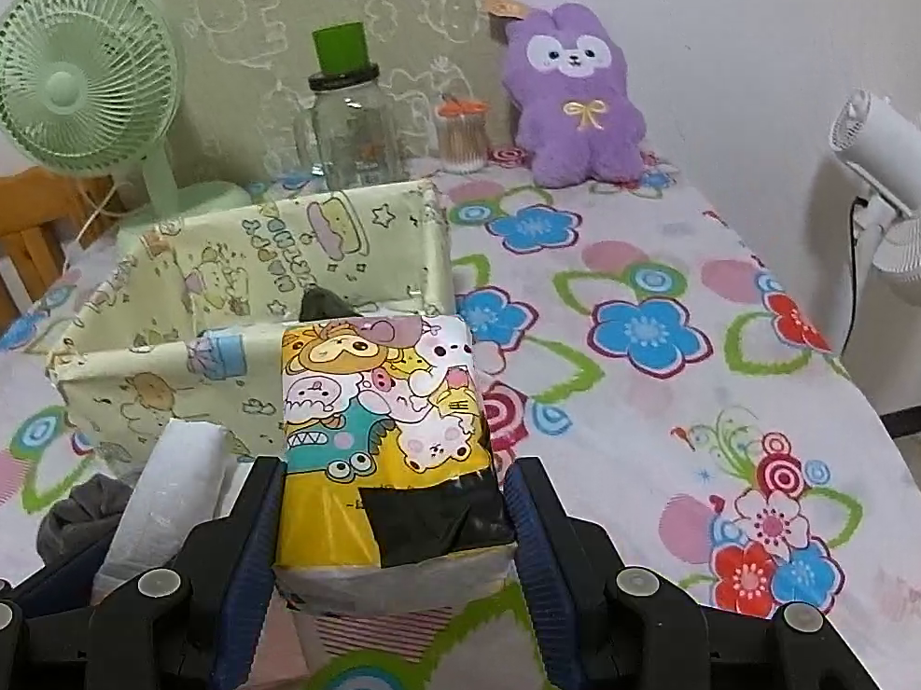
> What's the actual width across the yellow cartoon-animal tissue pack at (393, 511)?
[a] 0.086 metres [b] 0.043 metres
b
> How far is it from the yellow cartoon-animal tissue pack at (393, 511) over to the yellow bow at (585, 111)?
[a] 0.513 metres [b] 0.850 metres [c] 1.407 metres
a
